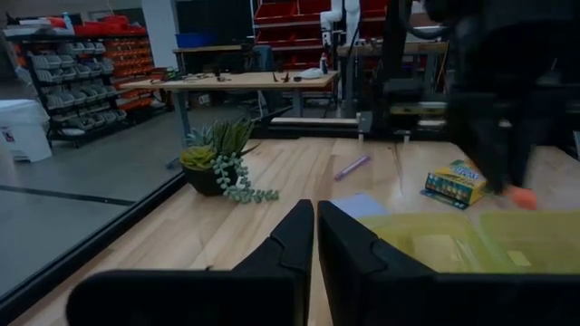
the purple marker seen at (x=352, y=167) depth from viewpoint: 0.59 metres
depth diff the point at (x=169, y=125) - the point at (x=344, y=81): 1.02 metres
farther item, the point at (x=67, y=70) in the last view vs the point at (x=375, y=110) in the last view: the point at (x=67, y=70) in the last view
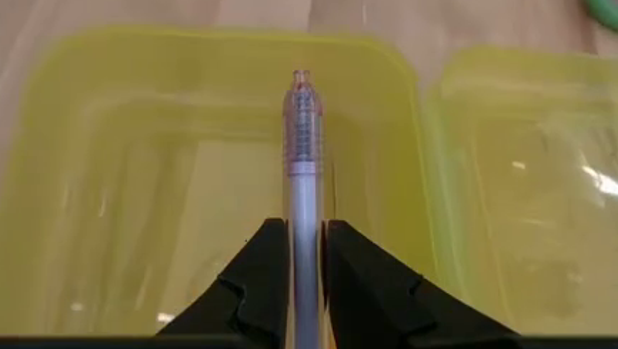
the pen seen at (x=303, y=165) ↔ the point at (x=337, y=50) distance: 0.12 metres
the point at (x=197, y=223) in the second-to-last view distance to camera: 0.43 metres
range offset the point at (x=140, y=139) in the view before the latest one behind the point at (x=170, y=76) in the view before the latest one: 0.79 metres
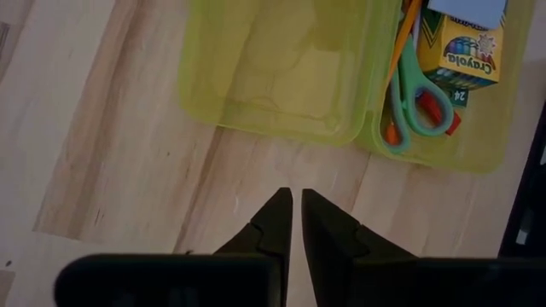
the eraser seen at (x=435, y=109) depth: 0.25 metres
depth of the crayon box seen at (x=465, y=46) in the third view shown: 0.23 metres
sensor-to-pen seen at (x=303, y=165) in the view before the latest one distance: 0.11 metres
